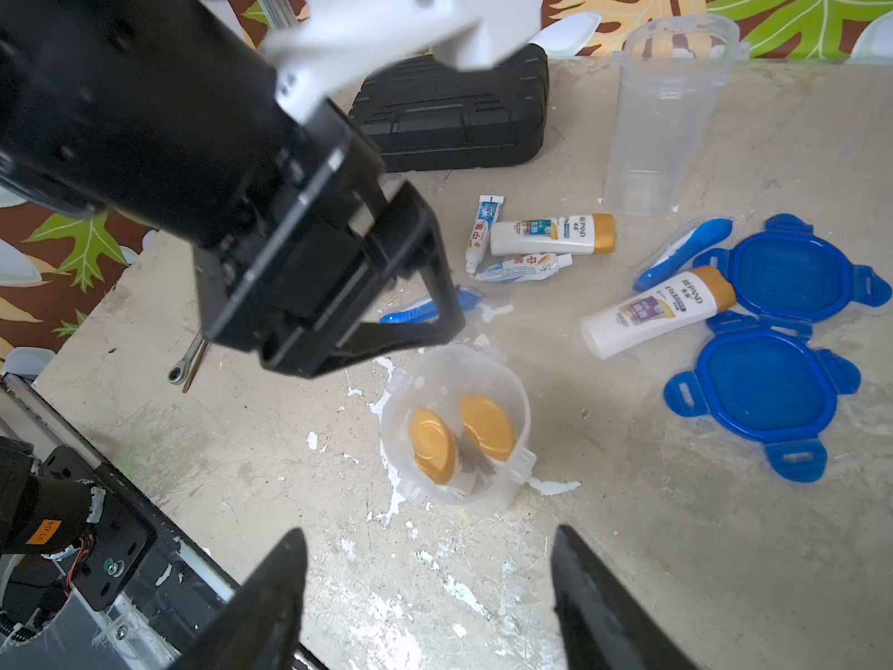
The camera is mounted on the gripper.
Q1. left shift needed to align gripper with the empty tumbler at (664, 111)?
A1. no

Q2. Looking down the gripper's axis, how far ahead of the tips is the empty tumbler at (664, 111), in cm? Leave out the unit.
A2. 26.3

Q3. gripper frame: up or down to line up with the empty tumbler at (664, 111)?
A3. up

